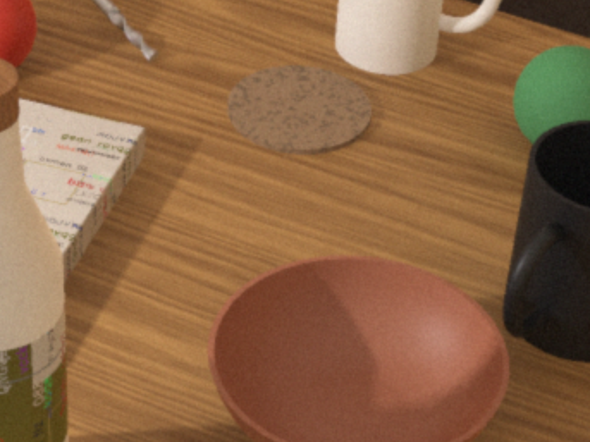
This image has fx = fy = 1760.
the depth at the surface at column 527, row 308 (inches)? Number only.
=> 35.8
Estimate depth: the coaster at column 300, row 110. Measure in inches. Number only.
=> 41.8
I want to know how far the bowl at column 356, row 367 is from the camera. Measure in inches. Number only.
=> 35.0
